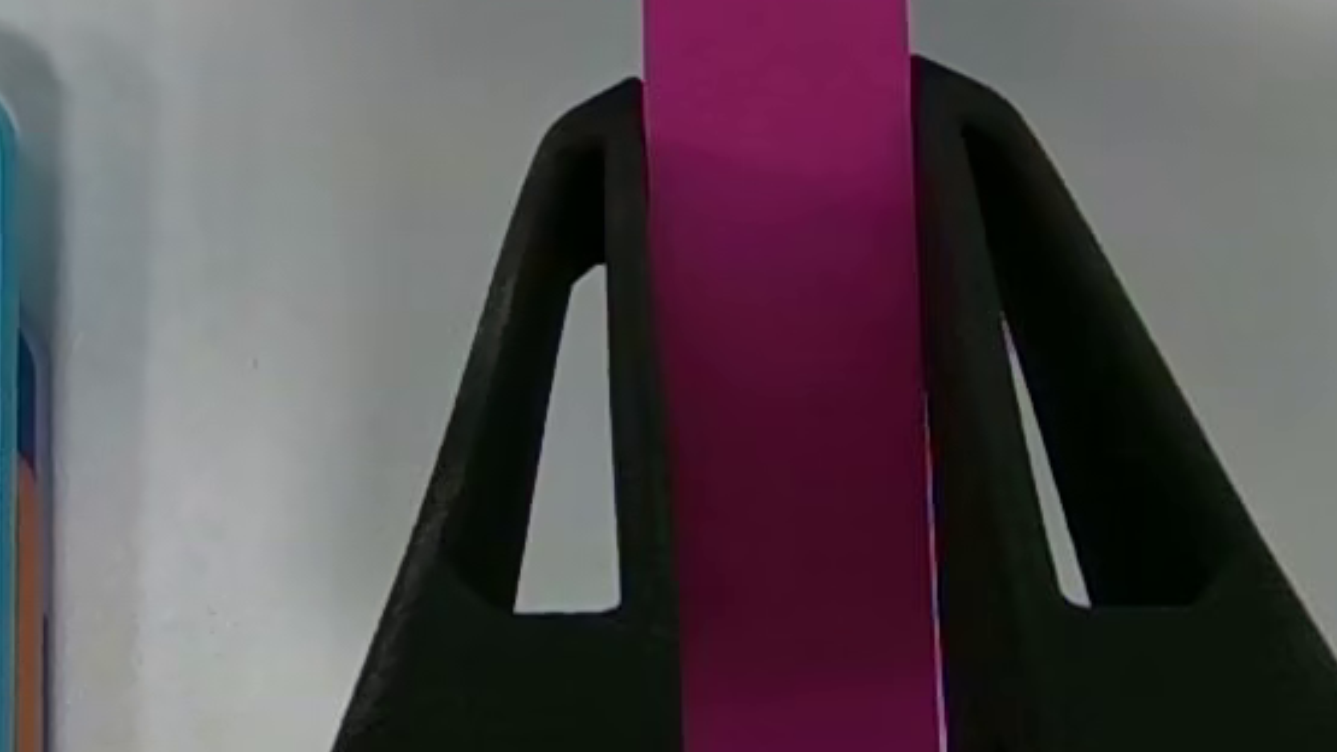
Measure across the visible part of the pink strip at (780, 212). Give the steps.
Physical size: about 2.0 cm
Edge pixels: (651, 218), (913, 206)
Size in the image = sqrt((913 - 651)^2 + (218 - 206)^2) = 262 px
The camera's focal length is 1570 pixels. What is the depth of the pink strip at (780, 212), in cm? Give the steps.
Depth = focal length * physical size / size in the image = 1570 * 2.0 / 262 = 12.0 cm
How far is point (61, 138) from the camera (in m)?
0.15
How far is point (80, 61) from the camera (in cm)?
15.0
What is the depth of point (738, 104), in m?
0.12
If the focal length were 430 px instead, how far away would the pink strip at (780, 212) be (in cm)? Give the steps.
Depth = focal length * physical size / size in the image = 430 * 2.0 / 262 = 3.3 cm
